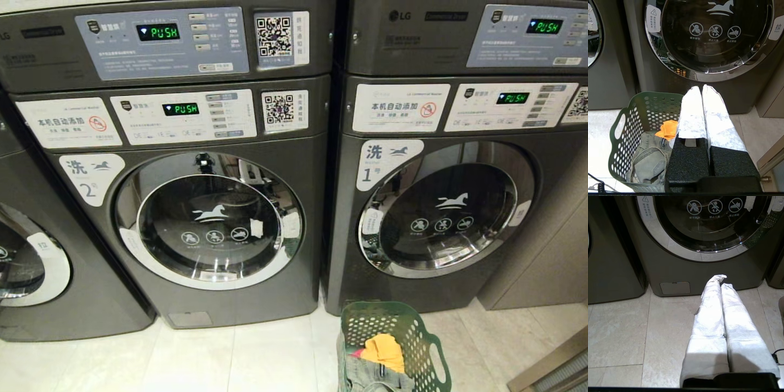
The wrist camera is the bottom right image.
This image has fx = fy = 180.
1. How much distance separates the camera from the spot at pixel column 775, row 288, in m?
Estimated at 1.064 meters.
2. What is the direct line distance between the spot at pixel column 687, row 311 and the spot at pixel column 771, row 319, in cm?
47.6 centimeters or so.
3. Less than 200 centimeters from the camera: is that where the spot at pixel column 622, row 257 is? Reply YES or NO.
YES
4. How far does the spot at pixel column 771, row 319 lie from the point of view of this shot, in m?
That's 0.953 meters.
